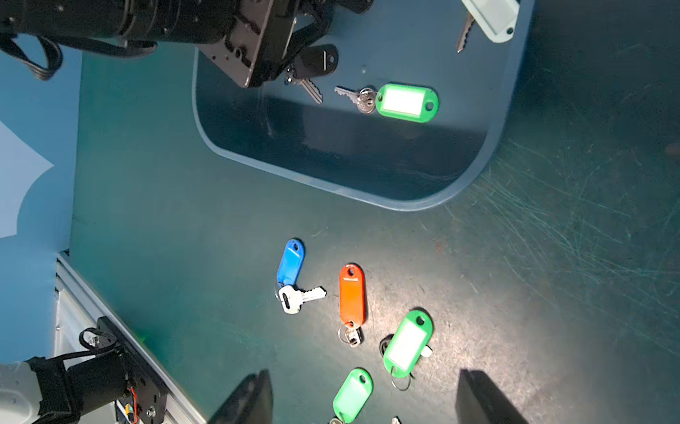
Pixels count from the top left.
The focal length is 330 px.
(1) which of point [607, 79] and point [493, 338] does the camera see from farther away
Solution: Point [493, 338], I'd say.
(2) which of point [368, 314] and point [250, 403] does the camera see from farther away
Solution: Point [368, 314], I'd say.
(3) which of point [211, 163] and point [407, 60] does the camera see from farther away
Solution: Point [211, 163], I'd say.
